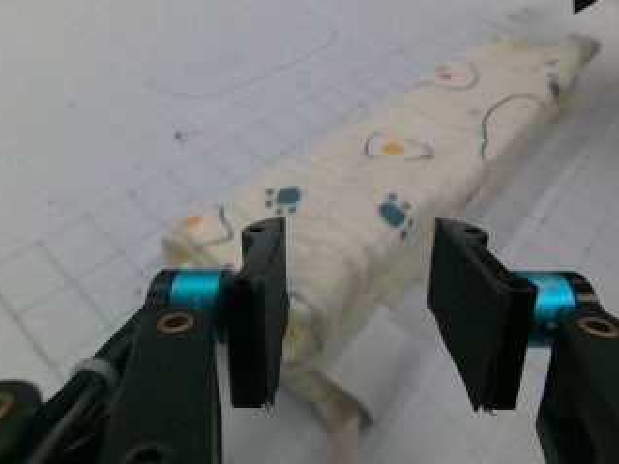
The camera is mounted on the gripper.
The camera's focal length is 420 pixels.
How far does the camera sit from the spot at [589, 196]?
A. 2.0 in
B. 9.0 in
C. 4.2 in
B
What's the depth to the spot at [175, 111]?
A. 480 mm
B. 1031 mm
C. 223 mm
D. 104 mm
C
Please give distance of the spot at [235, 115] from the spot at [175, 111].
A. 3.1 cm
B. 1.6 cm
A
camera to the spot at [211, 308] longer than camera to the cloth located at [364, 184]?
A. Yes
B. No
B
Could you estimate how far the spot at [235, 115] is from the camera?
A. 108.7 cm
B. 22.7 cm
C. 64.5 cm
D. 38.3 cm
B
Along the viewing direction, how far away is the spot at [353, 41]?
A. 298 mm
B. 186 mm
A
